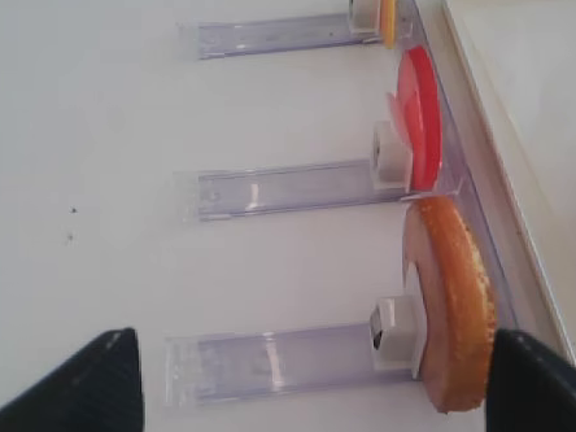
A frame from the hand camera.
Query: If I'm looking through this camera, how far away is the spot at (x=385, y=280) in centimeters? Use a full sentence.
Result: In this image, the depth of the spot at (x=385, y=280) is roughly 35.8 centimetres.
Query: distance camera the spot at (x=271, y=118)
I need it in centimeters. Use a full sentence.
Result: Looking through the camera, the spot at (x=271, y=118) is about 43.7 centimetres away.
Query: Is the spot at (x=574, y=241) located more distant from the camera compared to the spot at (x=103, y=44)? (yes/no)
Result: No
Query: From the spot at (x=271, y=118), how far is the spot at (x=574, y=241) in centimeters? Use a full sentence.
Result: Taking depth into account, the spot at (x=271, y=118) and the spot at (x=574, y=241) are 20.8 centimetres apart.
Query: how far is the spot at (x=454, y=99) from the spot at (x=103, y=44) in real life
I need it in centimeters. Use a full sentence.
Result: The distance separating the spot at (x=103, y=44) and the spot at (x=454, y=99) is roughly 26.6 centimetres.
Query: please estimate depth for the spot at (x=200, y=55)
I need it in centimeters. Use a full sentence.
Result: The spot at (x=200, y=55) has a depth from the camera of 47.9 centimetres.
